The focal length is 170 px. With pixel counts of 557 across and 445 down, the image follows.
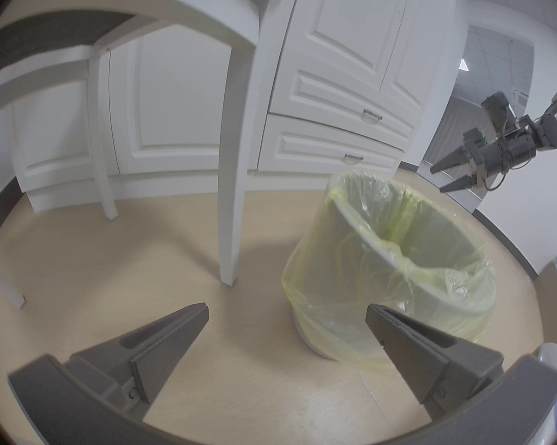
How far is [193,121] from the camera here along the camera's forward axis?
37.3 cm

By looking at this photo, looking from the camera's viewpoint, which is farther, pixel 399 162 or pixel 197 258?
pixel 399 162

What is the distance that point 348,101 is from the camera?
1.569 feet

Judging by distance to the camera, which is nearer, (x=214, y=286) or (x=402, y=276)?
(x=402, y=276)

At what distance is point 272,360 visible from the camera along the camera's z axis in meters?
0.225

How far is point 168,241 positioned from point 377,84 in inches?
31.88

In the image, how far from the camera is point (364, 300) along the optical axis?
118 mm

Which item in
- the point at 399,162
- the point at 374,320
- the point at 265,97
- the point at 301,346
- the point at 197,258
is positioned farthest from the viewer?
the point at 399,162

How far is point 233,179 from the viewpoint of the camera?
181 mm

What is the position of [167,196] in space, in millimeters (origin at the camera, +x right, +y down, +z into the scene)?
(-337, -78, 478)

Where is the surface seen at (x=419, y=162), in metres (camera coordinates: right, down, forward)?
(1.937, -0.829, 1.909)

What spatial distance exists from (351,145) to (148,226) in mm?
719

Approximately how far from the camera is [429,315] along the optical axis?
3.20 inches

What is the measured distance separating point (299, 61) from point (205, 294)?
0.587 meters

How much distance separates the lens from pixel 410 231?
0.814ft

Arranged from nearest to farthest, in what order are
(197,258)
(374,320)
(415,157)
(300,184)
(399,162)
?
(374,320)
(197,258)
(300,184)
(399,162)
(415,157)

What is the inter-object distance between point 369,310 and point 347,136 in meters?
0.648

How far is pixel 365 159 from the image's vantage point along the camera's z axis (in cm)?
68.9

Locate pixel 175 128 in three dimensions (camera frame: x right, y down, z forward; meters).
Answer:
(-0.259, -0.233, 0.366)

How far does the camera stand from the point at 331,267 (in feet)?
0.465

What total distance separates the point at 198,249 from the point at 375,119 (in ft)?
2.444

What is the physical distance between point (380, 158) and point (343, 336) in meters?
0.829

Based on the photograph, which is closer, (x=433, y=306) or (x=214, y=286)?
(x=433, y=306)
